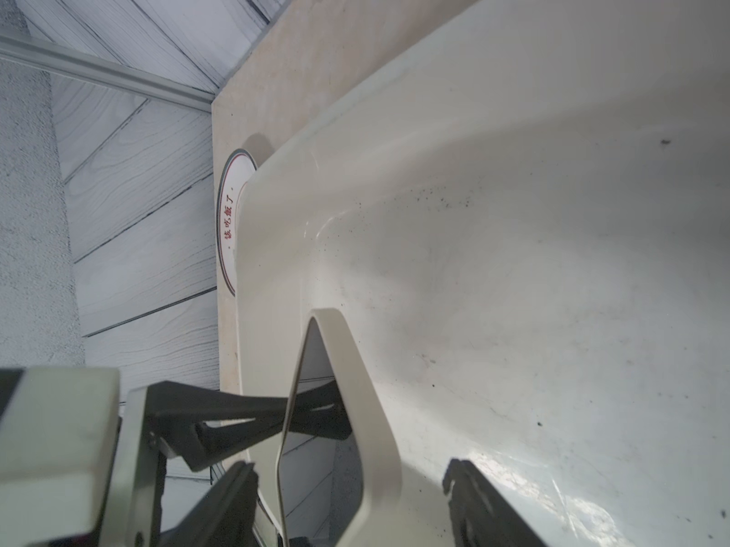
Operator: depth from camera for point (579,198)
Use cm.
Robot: 15cm
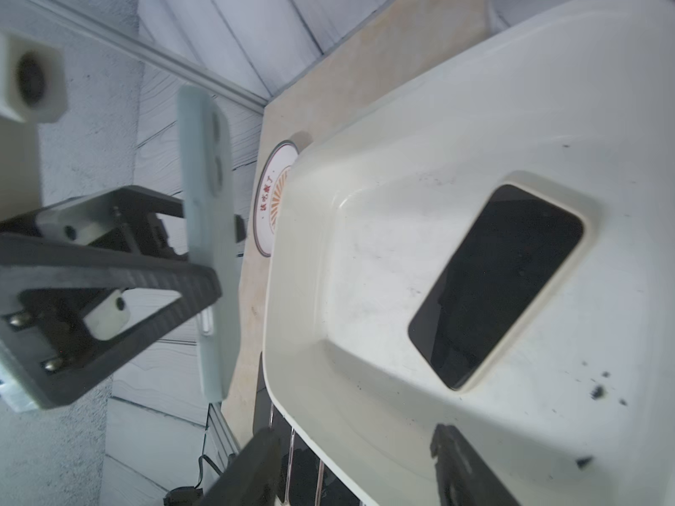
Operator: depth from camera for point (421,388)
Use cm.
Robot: 25cm
